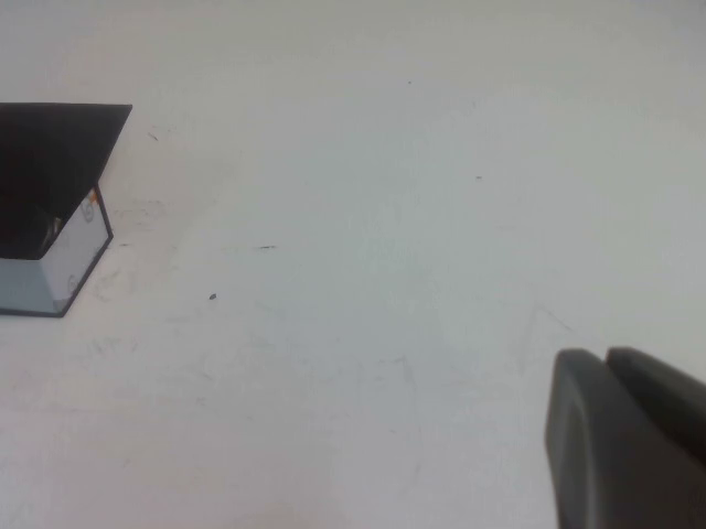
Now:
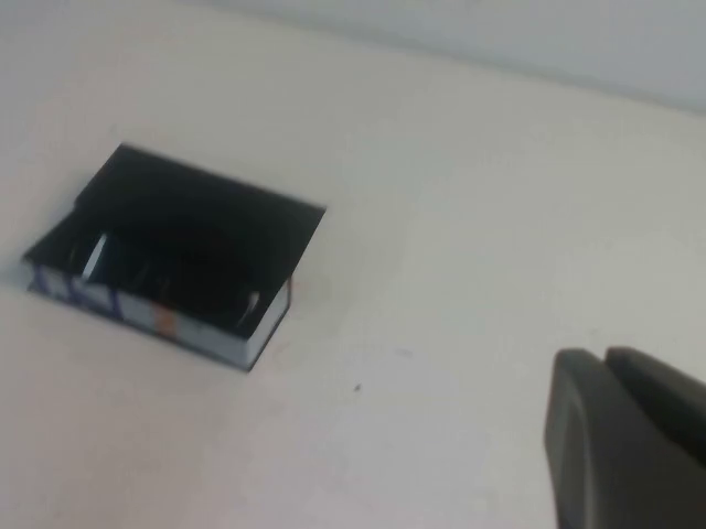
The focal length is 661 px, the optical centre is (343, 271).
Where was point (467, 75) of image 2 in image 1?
out of view
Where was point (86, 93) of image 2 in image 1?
out of view
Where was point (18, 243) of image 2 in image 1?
out of view
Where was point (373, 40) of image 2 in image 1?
out of view
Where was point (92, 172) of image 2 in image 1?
out of view
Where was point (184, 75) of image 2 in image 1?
out of view
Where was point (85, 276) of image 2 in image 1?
out of view
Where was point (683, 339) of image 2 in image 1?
[595, 141]
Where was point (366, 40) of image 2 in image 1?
out of view
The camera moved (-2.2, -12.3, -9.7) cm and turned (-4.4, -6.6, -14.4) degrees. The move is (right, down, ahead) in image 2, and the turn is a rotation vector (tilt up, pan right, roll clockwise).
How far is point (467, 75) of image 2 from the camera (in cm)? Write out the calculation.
Match in image 1: out of view, so can't triangulate
Estimated depth ≈ 79.4 cm
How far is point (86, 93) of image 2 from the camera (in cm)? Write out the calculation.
Match in image 1: out of view, so can't triangulate
Estimated depth ≈ 67.6 cm
